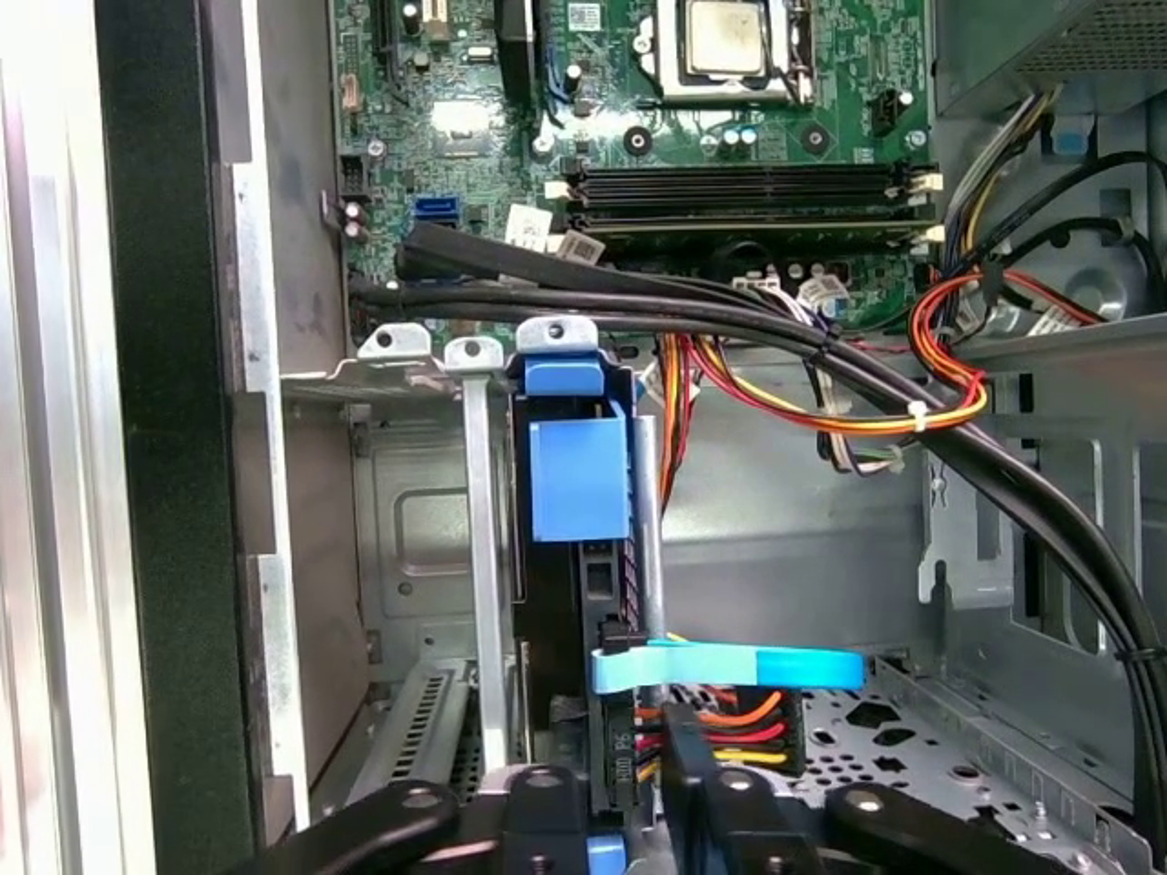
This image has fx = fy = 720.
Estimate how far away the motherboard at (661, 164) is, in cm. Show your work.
Real size ≈ 24.1 cm
Opposite edges: (341, 164), (929, 164)
Size in pixels = 929 − 341 = 588 px
Distance from the camera = focal length × real size ÷ size in pixels = 720 × 24.1 ÷ 588 = 29.5 cm
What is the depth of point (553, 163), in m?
0.292
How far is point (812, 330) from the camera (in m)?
0.240
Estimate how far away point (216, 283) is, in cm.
13.3
